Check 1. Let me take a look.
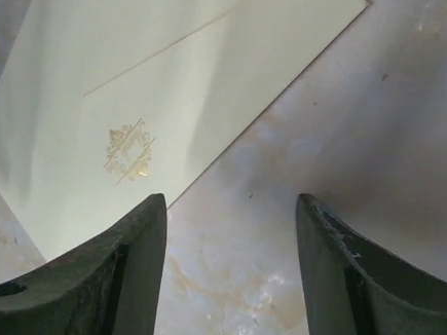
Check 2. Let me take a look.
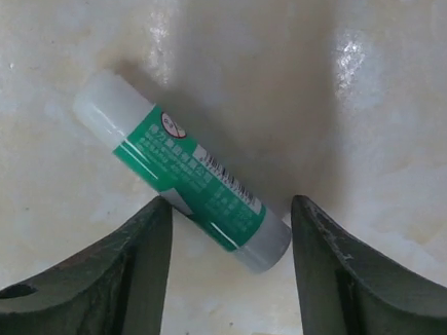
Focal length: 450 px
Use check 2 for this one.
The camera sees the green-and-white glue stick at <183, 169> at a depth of 13 cm.
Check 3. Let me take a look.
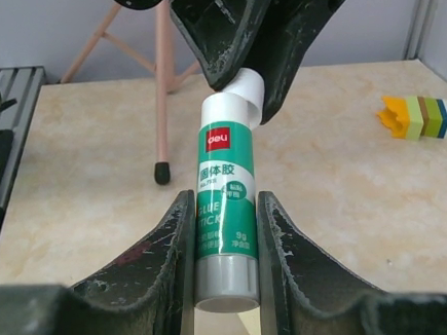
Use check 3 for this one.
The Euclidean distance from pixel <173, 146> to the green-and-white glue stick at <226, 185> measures 48 cm.
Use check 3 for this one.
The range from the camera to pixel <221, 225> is 13 cm.
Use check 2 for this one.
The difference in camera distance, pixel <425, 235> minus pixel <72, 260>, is 6 cm.
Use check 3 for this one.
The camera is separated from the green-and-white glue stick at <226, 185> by 14 cm.
